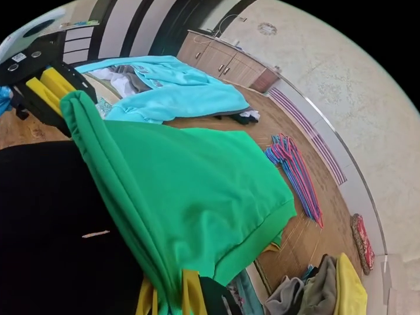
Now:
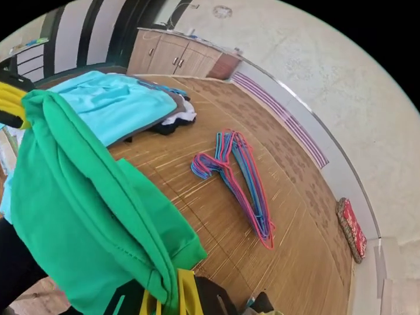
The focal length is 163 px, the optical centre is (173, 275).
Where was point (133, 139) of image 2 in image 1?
[222, 118]
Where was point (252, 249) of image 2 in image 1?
[306, 228]
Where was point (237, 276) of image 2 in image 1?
[301, 244]
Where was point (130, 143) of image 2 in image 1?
[220, 120]
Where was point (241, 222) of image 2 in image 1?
[298, 205]
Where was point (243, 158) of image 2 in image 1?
[294, 159]
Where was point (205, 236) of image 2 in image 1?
hidden
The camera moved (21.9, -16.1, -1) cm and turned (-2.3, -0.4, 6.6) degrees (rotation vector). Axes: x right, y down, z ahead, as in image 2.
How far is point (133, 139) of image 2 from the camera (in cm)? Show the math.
In image 1: (222, 118)
Lens distortion: too large to triangulate
Depth ≈ 37.1 cm
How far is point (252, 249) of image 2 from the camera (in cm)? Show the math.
In image 1: (306, 228)
Lens distortion: too large to triangulate
Depth ≈ 45.4 cm
